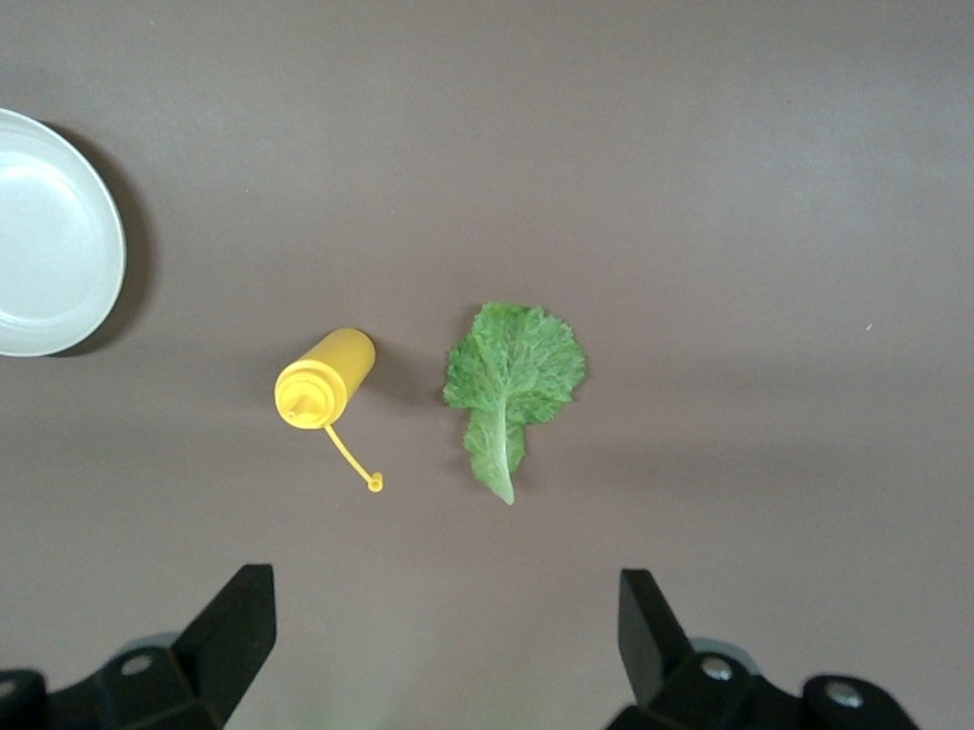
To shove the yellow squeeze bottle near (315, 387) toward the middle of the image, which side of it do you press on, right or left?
left
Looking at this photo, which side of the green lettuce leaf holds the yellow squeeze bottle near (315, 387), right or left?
left
